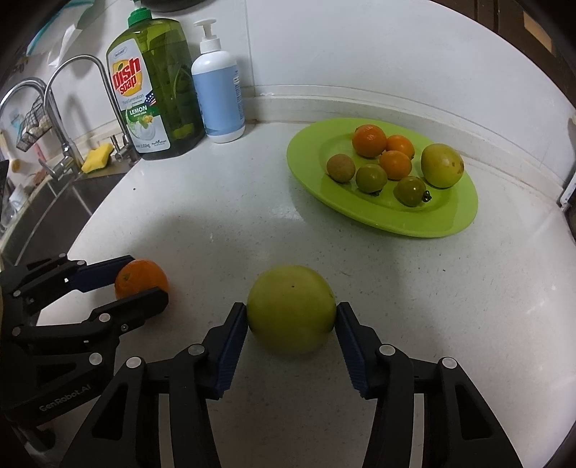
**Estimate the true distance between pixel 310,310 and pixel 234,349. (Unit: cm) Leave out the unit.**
4

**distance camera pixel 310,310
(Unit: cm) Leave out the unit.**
10

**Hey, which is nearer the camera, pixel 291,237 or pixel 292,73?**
pixel 291,237

